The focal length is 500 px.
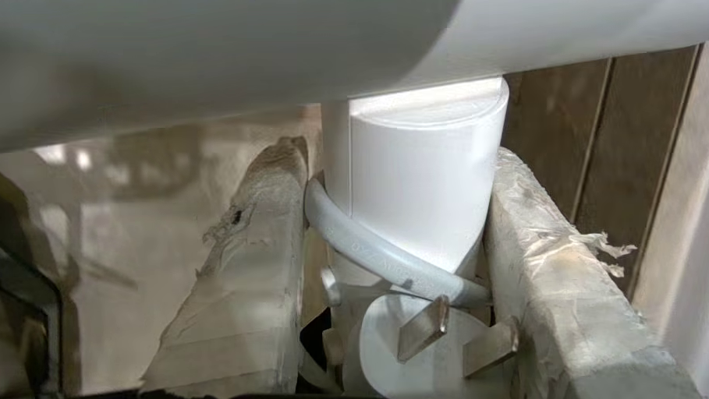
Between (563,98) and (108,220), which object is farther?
(108,220)

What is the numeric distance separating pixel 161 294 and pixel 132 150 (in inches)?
9.80

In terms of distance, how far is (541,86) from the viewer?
420 millimetres

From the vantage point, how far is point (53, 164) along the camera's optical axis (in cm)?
69.0

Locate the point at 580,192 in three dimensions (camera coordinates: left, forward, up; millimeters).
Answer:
(-175, 390, 5)

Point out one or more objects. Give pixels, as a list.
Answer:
- hair dryer [421, 177]

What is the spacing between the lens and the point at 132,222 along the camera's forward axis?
0.763 metres

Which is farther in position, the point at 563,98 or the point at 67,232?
the point at 67,232

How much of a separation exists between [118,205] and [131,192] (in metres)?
0.028

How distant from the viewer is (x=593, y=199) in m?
0.381

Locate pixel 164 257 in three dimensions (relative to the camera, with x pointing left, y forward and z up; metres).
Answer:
(0.304, 0.805, -0.094)

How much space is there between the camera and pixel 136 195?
75.2 cm

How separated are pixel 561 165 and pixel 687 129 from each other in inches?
3.71

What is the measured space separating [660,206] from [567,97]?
0.109m

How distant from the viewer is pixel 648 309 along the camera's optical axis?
0.369 meters

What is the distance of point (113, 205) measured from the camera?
2.438 feet

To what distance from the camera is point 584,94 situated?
383 millimetres
